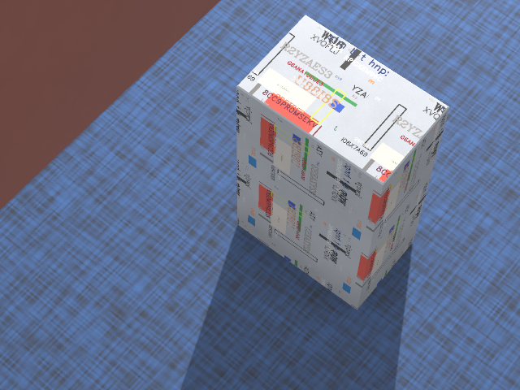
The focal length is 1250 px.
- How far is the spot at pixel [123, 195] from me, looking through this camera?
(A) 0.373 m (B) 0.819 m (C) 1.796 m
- (B) 0.819 m
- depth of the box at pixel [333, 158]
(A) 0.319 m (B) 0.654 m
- (B) 0.654 m
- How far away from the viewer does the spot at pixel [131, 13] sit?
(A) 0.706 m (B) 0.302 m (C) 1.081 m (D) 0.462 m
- (C) 1.081 m
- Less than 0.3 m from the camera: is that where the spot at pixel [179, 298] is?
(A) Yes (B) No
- (B) No
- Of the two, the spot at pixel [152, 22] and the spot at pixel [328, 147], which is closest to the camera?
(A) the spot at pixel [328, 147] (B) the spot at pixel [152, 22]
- (A) the spot at pixel [328, 147]
